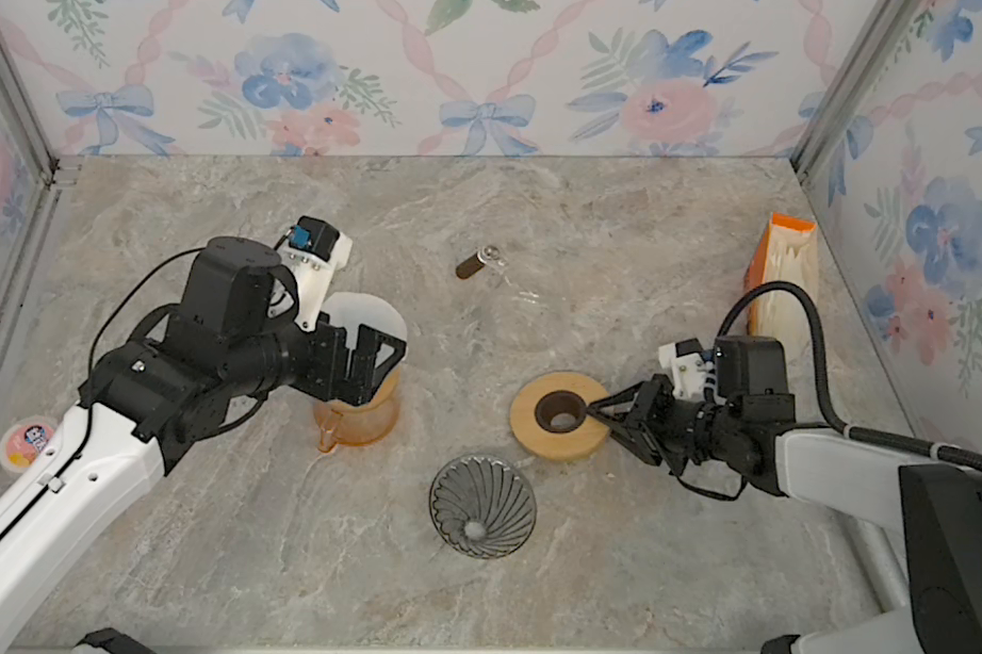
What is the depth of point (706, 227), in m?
1.16
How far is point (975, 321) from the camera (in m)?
0.92
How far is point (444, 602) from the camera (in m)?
0.83
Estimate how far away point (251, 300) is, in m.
0.58
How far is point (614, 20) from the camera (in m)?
1.08
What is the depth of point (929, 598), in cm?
47.8
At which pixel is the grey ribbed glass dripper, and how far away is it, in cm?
(483, 505), 85.8 cm
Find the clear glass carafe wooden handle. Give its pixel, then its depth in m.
(473, 261), 1.008 m
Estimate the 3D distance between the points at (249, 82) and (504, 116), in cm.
38.5
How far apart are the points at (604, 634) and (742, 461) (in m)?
0.25
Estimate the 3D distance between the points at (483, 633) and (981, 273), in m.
0.69
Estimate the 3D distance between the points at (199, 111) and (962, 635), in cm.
104.6
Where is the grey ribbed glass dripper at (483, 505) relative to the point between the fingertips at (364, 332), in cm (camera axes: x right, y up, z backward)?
12.6, -19.7, -9.5
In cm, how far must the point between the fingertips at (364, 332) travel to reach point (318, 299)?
10.7
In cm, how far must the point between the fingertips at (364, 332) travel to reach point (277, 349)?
14.2
